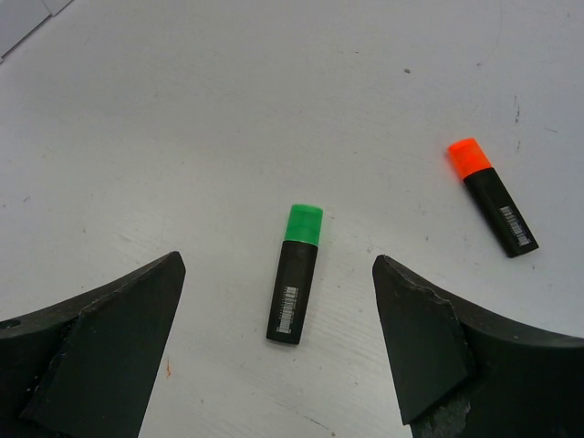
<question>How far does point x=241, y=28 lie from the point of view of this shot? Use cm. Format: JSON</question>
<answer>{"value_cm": 38.9}</answer>
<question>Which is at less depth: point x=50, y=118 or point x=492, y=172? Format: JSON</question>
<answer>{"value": "point x=492, y=172"}</answer>
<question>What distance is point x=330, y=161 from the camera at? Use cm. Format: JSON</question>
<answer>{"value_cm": 31.6}</answer>
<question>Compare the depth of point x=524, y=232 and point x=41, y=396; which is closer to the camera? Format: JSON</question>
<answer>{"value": "point x=41, y=396"}</answer>
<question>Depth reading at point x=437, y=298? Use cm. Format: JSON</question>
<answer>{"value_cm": 9.7}</answer>
